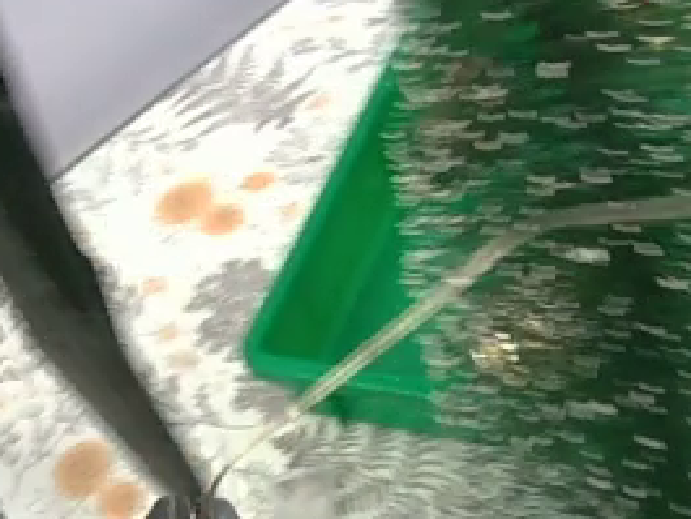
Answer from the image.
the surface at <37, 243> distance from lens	17.3 cm
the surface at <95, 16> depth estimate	84.7 cm
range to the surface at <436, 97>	22.0 cm
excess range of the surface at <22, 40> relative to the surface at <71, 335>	64.3 cm
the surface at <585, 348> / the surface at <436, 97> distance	6.0 cm
